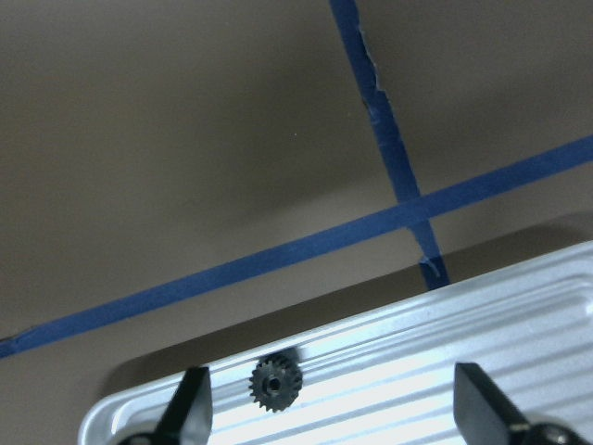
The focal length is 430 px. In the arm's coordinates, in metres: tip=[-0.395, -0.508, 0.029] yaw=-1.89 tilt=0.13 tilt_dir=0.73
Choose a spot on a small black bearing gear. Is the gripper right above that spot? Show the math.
Small black bearing gear: at (276, 380)
Going straight down, the gripper lands at: (333, 355)
Offset right in the image ≈ -0.025 m
Offset up in the image ≈ -0.009 m
Image right, in the arm's axes = (cos(yaw), sin(yaw)) = (cos(-1.89), sin(-1.89)) = (-0.314, -0.949)
Image up, in the arm's axes = (-sin(yaw), cos(yaw)) = (0.949, -0.314)
Move = offset right * image right + offset up * image up = -0.025 * (-0.314, -0.949) + (-0.009) * (0.949, -0.314) = (-0.001, 0.027) m
Target = tip + move = (-0.395, -0.508) + (-0.001, 0.027) = (-0.396, -0.481) m
Distance to move = sqrt((-0.001)^2 + 0.027^2) = 0.027 m
Lined up (within 0.02 m)? 0.027 >= 0.02, so no
